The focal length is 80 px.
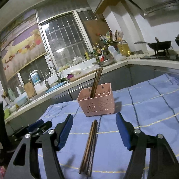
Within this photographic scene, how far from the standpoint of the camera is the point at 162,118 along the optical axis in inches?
8.41

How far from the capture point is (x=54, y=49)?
137.1 centimetres

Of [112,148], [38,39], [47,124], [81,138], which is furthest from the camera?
[38,39]

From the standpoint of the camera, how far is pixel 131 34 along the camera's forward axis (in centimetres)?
103.4

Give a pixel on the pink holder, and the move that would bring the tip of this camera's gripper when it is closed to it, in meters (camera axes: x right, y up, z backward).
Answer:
[97, 106], offset (0.028, -0.031, -0.249)

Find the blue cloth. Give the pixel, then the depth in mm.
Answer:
[155,104], 291 mm

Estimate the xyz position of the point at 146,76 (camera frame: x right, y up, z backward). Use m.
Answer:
(0.563, 0.137, -0.698)

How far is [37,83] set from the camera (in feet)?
4.017

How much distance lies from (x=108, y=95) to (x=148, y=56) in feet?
2.638

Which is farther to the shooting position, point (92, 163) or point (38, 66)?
point (38, 66)

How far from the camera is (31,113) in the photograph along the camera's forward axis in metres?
0.798

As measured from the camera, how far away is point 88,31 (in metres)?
1.271

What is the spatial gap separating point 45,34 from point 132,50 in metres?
1.541

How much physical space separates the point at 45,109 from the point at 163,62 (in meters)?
1.200

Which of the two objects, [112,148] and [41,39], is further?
[41,39]

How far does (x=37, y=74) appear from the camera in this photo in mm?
1214

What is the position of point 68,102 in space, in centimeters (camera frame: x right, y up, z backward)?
(-16.9, -10.5, -66.5)

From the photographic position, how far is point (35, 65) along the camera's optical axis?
4.062 feet

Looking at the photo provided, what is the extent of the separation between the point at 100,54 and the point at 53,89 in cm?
95.1
